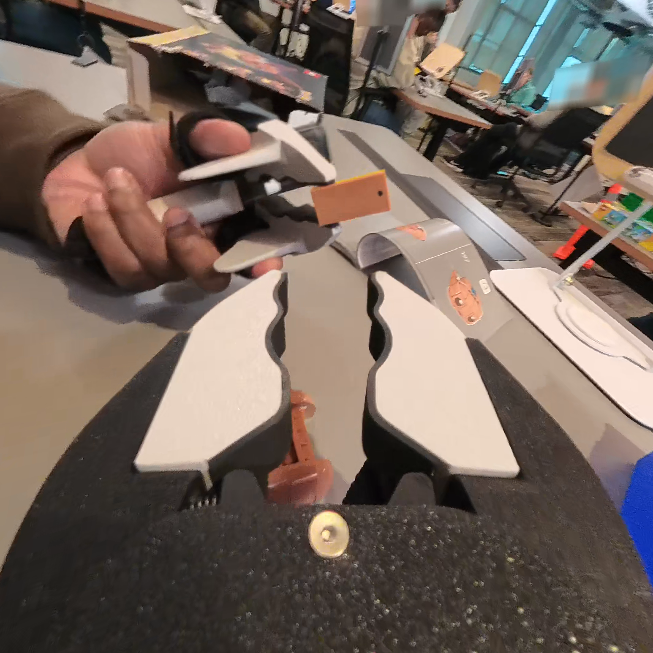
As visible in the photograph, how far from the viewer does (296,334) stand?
26.7cm

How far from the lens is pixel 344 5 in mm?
2880

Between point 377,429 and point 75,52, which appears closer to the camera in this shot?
point 377,429

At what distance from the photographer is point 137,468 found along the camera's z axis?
2.54 inches

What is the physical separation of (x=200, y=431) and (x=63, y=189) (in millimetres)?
209

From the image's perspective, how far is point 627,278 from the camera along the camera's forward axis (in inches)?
55.33

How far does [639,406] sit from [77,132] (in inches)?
20.38

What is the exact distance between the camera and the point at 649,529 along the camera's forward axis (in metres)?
0.204

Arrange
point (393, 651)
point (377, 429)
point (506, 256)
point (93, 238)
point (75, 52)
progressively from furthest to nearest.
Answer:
point (75, 52) > point (506, 256) > point (93, 238) > point (377, 429) > point (393, 651)

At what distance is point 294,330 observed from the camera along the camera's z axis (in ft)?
0.883

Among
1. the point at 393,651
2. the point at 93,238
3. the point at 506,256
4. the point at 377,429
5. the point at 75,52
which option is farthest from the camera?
the point at 75,52

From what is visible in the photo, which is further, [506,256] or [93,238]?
[506,256]

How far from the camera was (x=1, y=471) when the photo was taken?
0.159m

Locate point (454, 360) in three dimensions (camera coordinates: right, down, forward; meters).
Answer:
(0.033, 0.008, 0.088)

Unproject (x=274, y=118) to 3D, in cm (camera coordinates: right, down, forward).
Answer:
(-2.6, -10.7, 16.5)

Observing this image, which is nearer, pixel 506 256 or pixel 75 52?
pixel 506 256

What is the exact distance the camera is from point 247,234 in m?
0.198

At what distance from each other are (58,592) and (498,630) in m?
0.058

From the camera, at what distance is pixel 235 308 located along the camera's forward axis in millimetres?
103

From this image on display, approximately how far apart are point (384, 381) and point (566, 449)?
0.037 m

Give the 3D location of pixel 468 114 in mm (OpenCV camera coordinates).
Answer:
(1061, -1582, 2376)

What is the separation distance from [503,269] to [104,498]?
0.506 meters

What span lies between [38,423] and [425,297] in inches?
12.51
